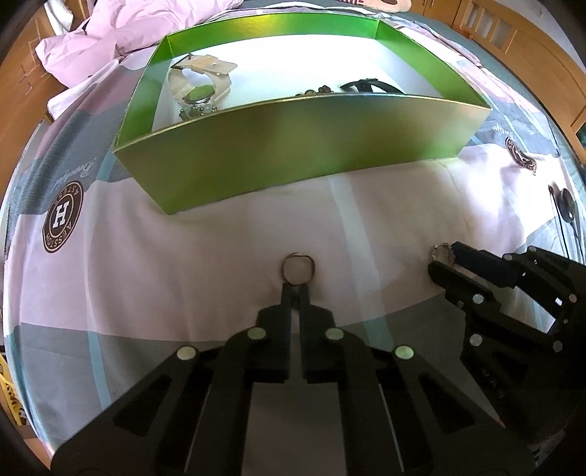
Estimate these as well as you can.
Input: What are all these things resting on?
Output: A bed with a striped sheet.
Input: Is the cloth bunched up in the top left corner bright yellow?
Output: No, it's pink.
Input: What's the distance from my viewpoint to the bedsheet seen at (182, 264)? Use inches.
Output: It's roughly 5.2 inches from the lens.
Input: depth from camera for point (218, 241)
Use inches.
Output: The camera is 5.5 inches from point (218, 241).
Input: I wonder if the green box seen at (293, 146) is further away from the camera than the spot seen at (201, 93). Answer yes or no.
Output: No.
Input: If you stretched a string from point (464, 221) straight to the green box seen at (293, 146), how long would it be? Use inches.
Output: They're about 6.1 inches apart.
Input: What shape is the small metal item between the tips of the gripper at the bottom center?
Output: It is a round ring shape.
